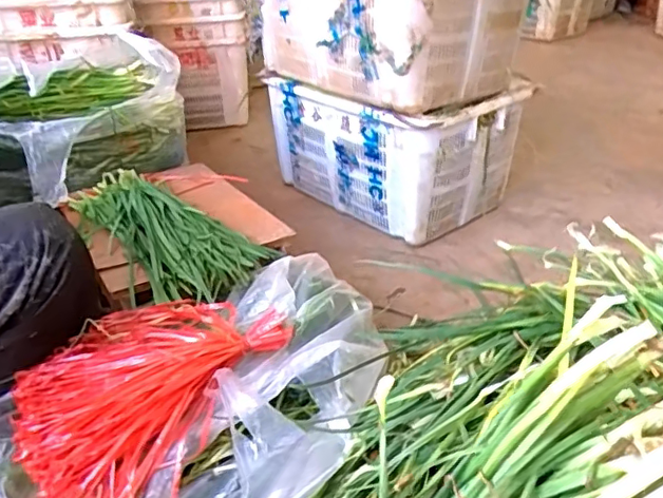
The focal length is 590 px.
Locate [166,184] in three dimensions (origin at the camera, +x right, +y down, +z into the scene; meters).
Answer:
(-0.356, -0.140, 1.261)

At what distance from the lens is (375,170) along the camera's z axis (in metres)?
1.516

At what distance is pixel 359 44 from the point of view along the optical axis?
134.9 cm

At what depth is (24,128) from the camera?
3.507 feet

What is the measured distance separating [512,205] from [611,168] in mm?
521

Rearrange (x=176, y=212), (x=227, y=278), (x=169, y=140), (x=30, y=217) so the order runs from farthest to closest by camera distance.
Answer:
(x=169, y=140) > (x=176, y=212) > (x=227, y=278) > (x=30, y=217)

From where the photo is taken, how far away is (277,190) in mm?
1858

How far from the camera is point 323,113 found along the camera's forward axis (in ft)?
5.127

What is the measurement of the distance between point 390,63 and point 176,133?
0.503 m

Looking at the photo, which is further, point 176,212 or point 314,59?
point 314,59

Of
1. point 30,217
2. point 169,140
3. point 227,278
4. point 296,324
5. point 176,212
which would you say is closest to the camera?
point 30,217

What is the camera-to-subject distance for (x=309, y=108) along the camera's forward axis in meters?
1.597

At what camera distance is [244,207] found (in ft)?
4.086

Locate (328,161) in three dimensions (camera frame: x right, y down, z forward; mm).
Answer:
(-7, -244, 1638)

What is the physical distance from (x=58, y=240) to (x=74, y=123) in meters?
0.481

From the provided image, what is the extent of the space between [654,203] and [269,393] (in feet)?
5.055

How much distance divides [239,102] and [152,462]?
5.668ft

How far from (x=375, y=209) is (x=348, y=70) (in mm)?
384

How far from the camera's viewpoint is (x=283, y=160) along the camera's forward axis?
179.9 centimetres

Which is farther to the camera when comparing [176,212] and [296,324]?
[176,212]

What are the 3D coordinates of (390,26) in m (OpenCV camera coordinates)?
(0.127, -0.481, 1.269)

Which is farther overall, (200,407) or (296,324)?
(296,324)

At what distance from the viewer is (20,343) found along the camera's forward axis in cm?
78.3
